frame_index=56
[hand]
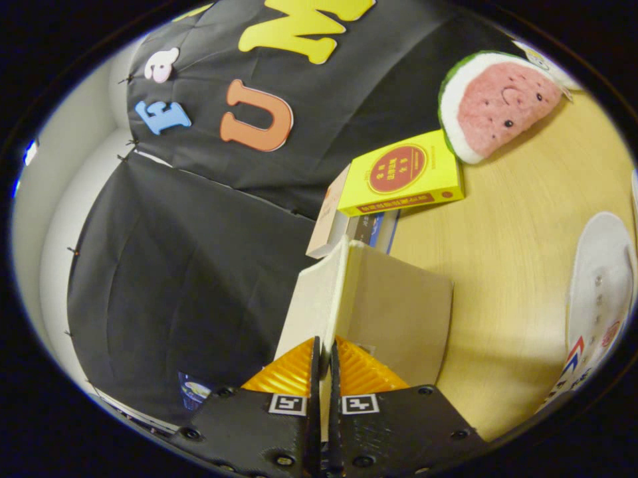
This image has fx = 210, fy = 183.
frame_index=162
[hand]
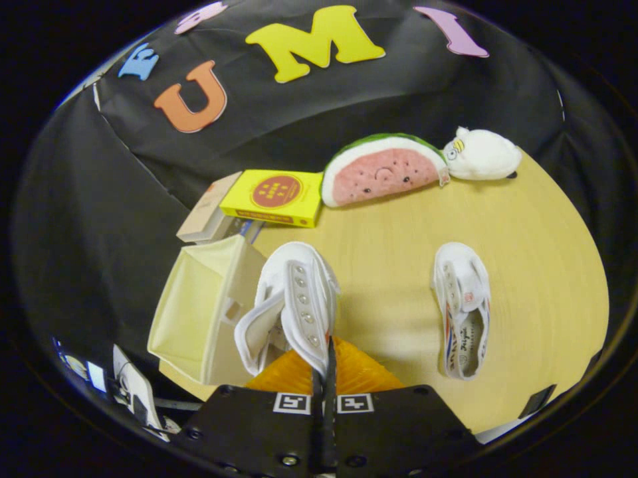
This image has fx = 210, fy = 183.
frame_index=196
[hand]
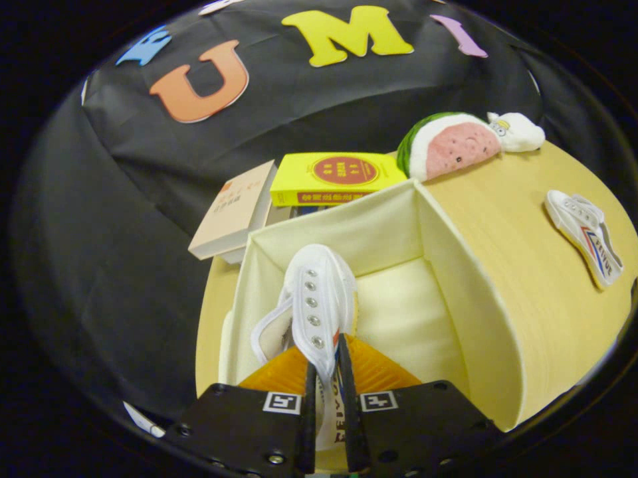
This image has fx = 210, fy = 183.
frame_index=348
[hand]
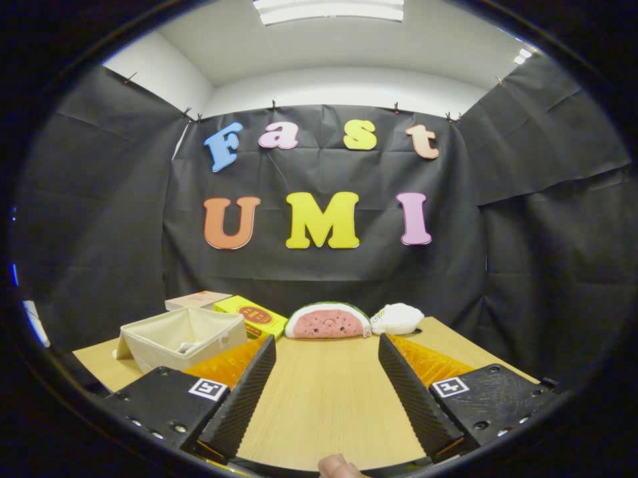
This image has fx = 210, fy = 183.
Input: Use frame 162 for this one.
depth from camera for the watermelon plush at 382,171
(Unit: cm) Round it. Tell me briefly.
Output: Roughly 42 centimeters.
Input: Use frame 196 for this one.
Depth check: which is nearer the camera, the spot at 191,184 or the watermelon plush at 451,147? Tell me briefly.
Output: That would be the watermelon plush at 451,147.
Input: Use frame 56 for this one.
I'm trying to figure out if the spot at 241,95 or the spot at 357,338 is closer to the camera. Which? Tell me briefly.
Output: The spot at 357,338 sits closer.
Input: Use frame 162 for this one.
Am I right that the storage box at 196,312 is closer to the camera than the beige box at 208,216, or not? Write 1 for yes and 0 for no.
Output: 1
